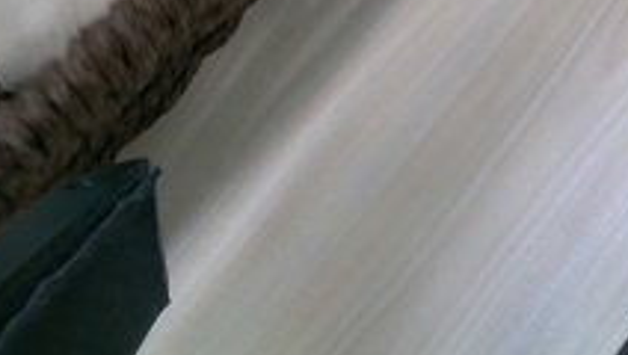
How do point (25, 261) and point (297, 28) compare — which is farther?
point (297, 28)

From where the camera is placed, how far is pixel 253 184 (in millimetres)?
214

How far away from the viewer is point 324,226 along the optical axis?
21.7 centimetres

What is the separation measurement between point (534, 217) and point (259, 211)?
0.097 meters

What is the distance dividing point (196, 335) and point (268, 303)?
0.080 ft

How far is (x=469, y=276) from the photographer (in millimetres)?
223

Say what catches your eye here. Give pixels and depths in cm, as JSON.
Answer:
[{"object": "table", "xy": [481, 155], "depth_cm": 22.0}]

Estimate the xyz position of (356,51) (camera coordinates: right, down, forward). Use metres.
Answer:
(0.015, -0.042, 0.214)

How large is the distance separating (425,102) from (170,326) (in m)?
0.111

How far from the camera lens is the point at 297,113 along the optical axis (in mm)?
214

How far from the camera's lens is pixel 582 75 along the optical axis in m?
0.221

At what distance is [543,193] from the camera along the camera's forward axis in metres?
0.223

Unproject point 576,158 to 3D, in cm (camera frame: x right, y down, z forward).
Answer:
(9.5, -0.7, 22.4)

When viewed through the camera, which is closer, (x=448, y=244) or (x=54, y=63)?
(x=54, y=63)

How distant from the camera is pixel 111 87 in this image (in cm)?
10.0

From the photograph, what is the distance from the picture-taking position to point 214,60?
0.210 metres

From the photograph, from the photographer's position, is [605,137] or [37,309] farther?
[605,137]
